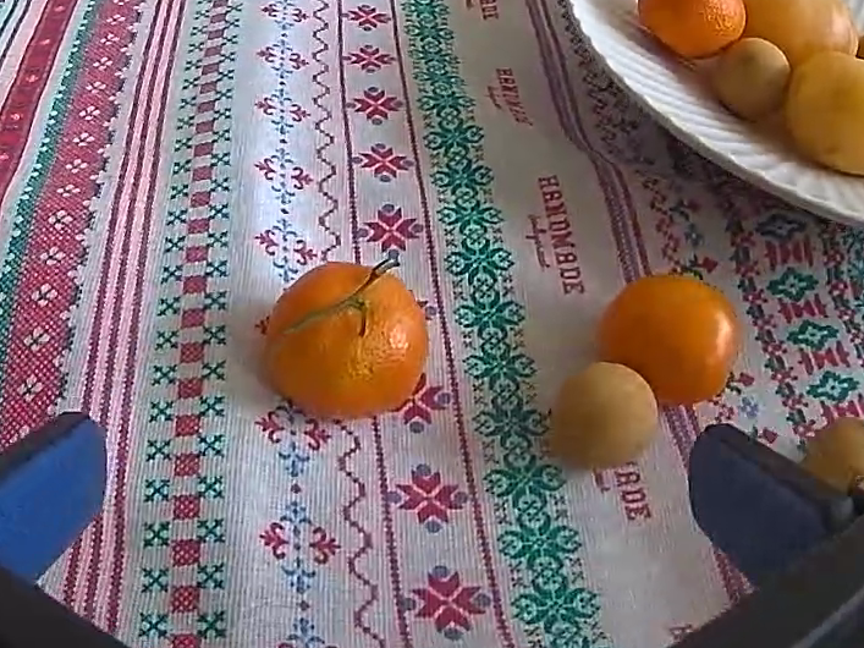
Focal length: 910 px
Working leftmost-first in the camera view, which should be grasped before the other, the small tan fruit seen at (605, 408) or the mandarin seen at (347, 331)?
1: the mandarin
2: the small tan fruit
Answer: 1
A card covers exactly one half of the image, right or left. Which half must it be if the small tan fruit seen at (605, 408) is showing?
1: left
2: right
Answer: 1
